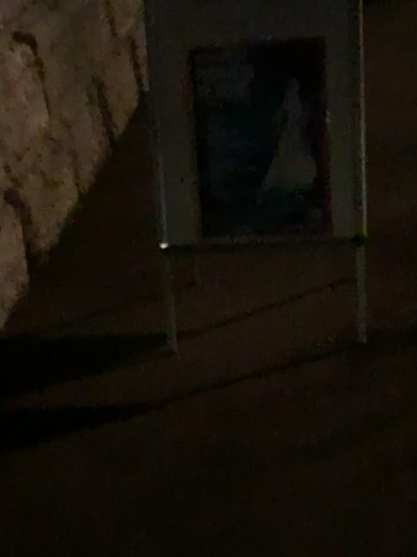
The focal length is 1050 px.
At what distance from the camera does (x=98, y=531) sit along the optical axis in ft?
8.10

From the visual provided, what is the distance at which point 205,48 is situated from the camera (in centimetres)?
318

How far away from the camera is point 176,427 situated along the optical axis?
2.91 meters

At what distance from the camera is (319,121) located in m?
3.15

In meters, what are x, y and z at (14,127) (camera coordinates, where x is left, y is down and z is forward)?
(0.72, -0.56, 4.00)

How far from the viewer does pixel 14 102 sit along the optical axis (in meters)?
4.03

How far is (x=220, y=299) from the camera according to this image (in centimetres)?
371

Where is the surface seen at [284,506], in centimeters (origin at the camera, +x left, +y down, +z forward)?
(-18, 54, 249)

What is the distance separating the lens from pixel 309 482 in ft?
8.50

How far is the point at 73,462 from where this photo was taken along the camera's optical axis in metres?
2.79

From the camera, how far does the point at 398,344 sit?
328 centimetres
